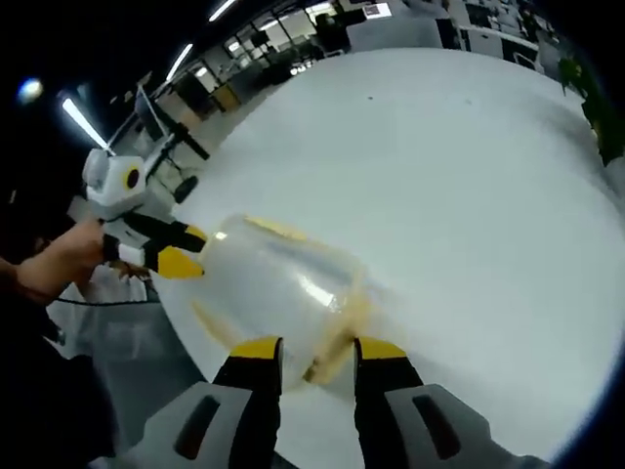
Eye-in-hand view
[request] Which sits in front relative to the camera, the spot at pixel (255, 143) or the spot at pixel (381, 141)? Tell me briefly.
[reply] Looks like the spot at pixel (381, 141).
[request] Please report the distance between the lens and the spot at pixel (209, 360). Tell me briefly.
[reply] 9.1 in or so.
[request] how far the spot at pixel (483, 174) from the spot at pixel (311, 387)
Tell me briefly.
[reply] 12.5 in
[request] Is the spot at pixel (483, 174) less than 20 in out from the lens? (Y/N)
[reply] Y
[request] how about the spot at pixel (458, 316), is it farther than 9 in from the camera
(Y/N)
[reply] N
[request] The spot at pixel (311, 387) or the spot at pixel (435, 170), farther from camera? Tell me briefly.
[reply] That would be the spot at pixel (435, 170).
[request] distance from the spot at pixel (458, 316) to the spot at pixel (255, 143)? Tell me briefly.
[reply] Around 21.1 in.
[request] Any idea how far the spot at pixel (209, 360) is from the spot at pixel (435, 170)? Tell me briefly.
[reply] About 15.7 in.
